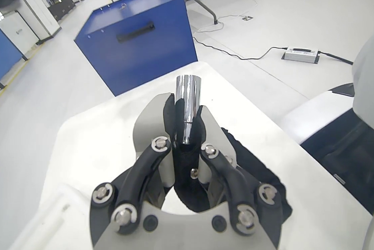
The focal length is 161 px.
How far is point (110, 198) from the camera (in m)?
0.07
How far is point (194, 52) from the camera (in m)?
0.70
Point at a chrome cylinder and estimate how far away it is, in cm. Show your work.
Location: (187, 104)
Edges: (185, 143), (188, 75)
Size in pixels = sqrt((188 - 185)**2 + (143 - 75)**2) = 68 px
Real size ~ 5.5 cm
Distance = focal length * real size / size in pixels = 161 * 5.5 / 68 = 13.0 cm
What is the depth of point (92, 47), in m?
0.56
